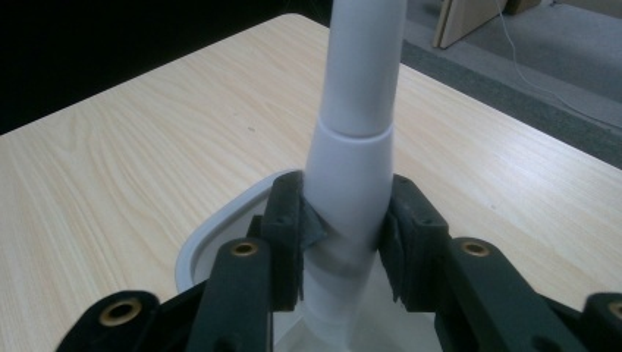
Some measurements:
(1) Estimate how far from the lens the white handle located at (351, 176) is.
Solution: It's 80 millimetres away.
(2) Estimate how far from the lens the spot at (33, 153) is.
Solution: It's 330 millimetres away.
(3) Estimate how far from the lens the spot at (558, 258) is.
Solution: It's 232 millimetres away.
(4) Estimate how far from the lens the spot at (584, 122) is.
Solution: It's 1246 millimetres away.
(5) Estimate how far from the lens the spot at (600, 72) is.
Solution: It's 1420 millimetres away.
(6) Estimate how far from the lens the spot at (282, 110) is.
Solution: It's 351 millimetres away.
